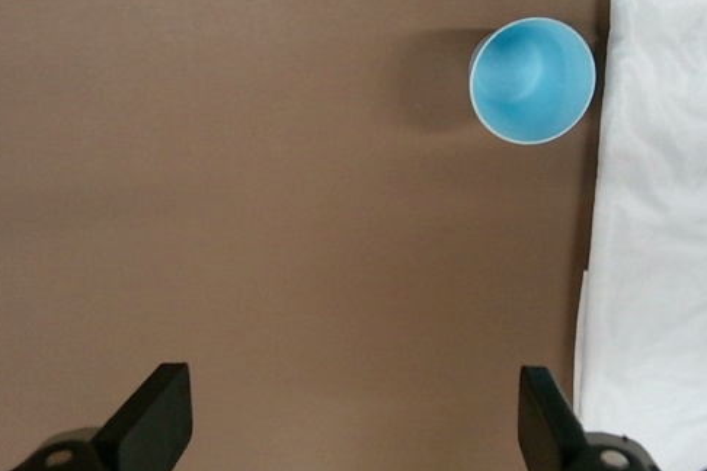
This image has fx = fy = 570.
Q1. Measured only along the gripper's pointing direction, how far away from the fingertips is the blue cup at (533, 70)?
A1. Roughly 267 millimetres.

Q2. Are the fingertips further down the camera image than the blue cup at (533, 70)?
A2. Yes.

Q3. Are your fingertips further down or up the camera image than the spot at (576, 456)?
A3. In the camera image, the fingertips appear further up.

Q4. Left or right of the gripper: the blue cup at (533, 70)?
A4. Should be right.

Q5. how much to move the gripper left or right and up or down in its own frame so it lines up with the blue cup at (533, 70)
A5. Shift 116 millimetres right and 128 millimetres up.

